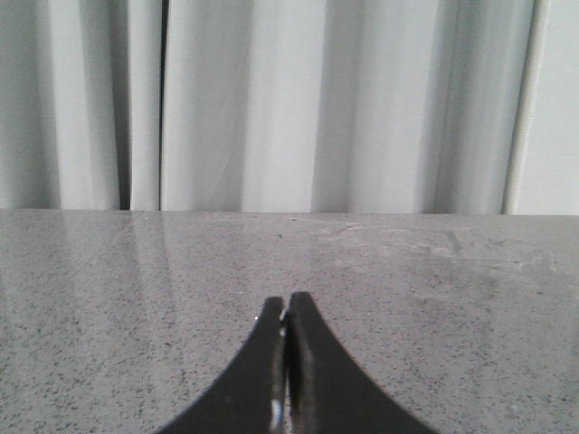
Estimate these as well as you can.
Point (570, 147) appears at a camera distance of 25.6 inches.
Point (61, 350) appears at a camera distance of 12.8 inches.
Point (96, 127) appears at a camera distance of 25.4 inches.
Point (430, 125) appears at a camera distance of 25.6 inches.
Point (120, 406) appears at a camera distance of 10.6 inches.
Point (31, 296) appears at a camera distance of 15.9 inches.
